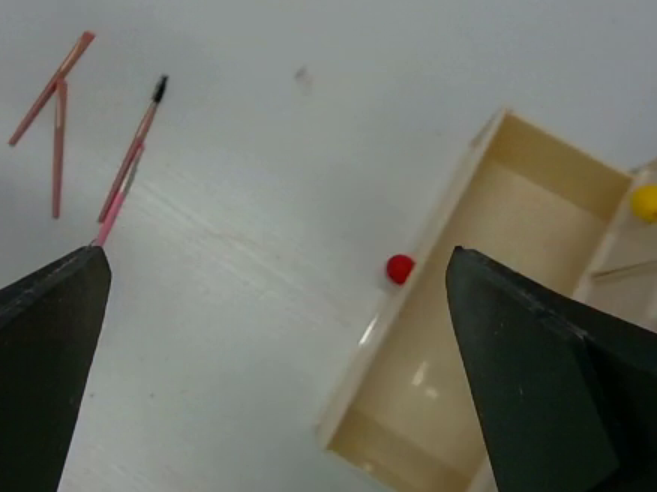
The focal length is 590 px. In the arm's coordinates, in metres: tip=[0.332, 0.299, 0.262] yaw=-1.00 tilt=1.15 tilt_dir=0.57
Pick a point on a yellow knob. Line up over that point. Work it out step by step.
Yellow knob: pixel (650, 203)
Going straight down, the gripper lands at: (284, 319)
Error right in the picture ≈ 0.180 m
Error up in the picture ≈ 0.047 m
Picture right, in the arm's axes = (cos(yaw), sin(yaw)) = (cos(-1.00), sin(-1.00)) = (0.540, -0.841)
Picture up, in the arm's axes = (-sin(yaw), cos(yaw)) = (0.841, 0.540)
Move = error right * picture right + error up * picture up = 0.180 * (0.540, -0.841) + 0.047 * (0.841, 0.540) = (0.137, -0.126) m
Goal = tip + move = (0.332, 0.299) + (0.137, -0.126) = (0.469, 0.173) m
Length of the move = sqrt(0.137^2 + (-0.126)^2) = 0.186 m
Already lined up (within 0.02 m)? 0.186 >= 0.02, so no
